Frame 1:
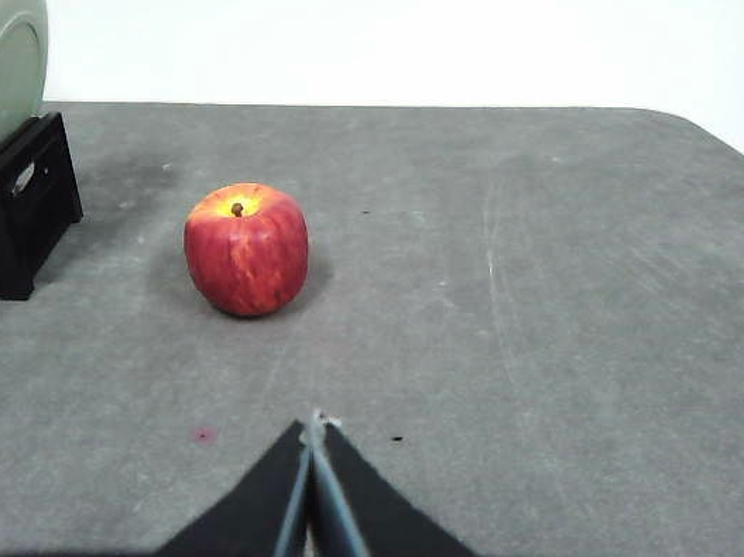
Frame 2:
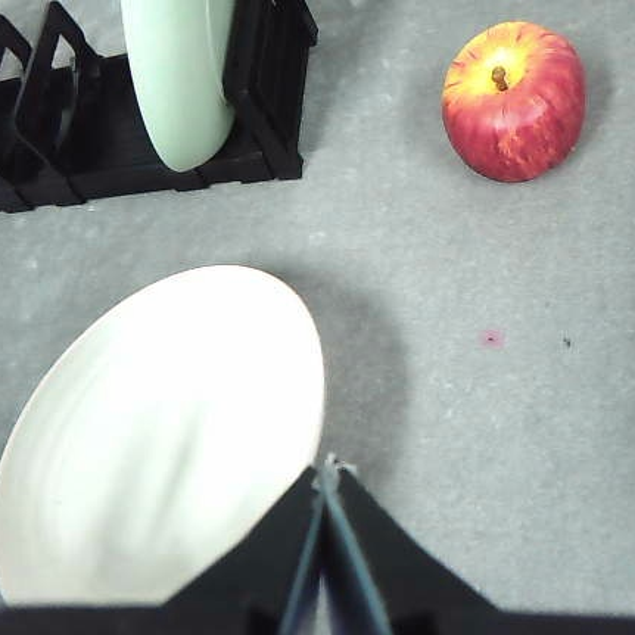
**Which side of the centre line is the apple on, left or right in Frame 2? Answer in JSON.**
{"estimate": "right"}

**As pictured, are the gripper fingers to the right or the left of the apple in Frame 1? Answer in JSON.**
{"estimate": "right"}

